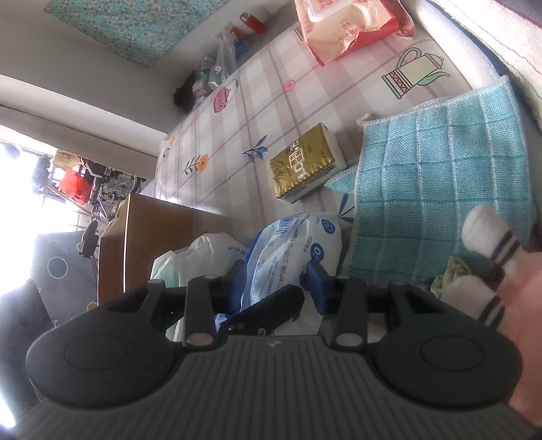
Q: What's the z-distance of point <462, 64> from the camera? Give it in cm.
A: About 16.2cm from the camera.
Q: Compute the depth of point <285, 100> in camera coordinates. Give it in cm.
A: 33.3cm from the camera.
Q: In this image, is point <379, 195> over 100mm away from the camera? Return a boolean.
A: True
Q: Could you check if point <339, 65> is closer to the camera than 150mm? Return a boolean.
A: False
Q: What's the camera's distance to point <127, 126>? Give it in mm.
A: 1424mm, roughly.
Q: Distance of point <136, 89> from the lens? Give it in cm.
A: 146.8cm or so.
